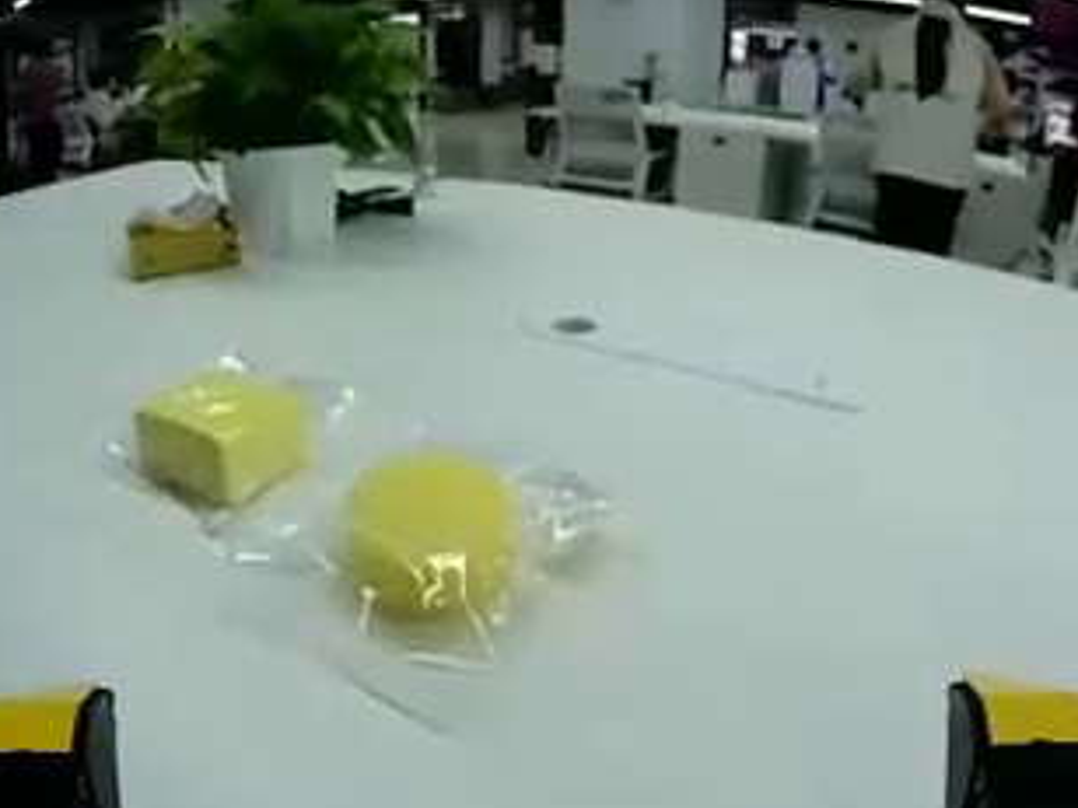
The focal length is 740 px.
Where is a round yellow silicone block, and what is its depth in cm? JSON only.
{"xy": [432, 515], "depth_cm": 31.0}
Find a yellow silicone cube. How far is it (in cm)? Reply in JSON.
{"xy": [222, 435], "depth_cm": 36.3}
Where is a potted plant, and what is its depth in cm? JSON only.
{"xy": [292, 85], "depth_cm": 76.5}
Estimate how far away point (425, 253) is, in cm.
85.1
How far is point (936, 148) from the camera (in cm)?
224.5
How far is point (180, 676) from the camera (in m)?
0.260
